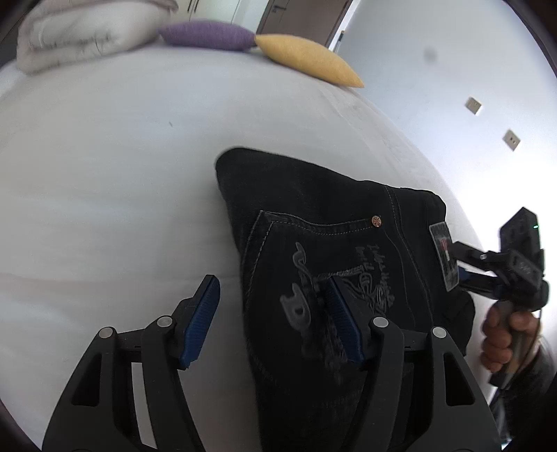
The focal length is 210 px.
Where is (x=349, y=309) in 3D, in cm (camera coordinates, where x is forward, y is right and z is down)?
(8.5, 3.3, 3.4)

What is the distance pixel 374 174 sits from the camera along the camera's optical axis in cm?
29.1

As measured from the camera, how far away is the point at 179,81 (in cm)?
31.7

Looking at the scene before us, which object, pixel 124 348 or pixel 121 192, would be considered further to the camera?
pixel 121 192

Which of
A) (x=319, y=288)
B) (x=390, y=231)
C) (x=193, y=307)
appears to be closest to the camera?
(x=193, y=307)

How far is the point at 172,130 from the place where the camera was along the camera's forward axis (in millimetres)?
218

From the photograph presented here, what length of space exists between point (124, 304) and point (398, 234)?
218 millimetres

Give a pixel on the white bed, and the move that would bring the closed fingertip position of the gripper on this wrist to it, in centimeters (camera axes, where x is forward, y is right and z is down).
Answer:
(104, 173), offset (2.5, -15.7, -8.7)

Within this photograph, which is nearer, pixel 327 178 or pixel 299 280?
pixel 299 280

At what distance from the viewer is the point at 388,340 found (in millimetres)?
63

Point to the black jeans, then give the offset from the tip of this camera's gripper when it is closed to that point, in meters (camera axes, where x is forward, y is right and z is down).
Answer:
[323,222], offset (0.022, 0.036, -0.040)

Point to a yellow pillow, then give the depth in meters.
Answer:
(306,58), 0.624 meters

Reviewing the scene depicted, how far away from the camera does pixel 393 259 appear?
0.156m

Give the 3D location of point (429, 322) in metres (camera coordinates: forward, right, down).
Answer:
(0.138, 0.132, 0.079)

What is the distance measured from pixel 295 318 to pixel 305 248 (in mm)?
44

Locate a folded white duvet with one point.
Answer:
(70,38)

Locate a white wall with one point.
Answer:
(452,70)

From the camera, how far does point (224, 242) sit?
161 millimetres

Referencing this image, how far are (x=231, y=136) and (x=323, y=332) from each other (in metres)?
0.228

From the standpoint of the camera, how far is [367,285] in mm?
139

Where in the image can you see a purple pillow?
(208, 35)

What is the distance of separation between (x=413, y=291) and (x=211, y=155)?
0.746 ft

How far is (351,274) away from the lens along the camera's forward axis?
139 millimetres
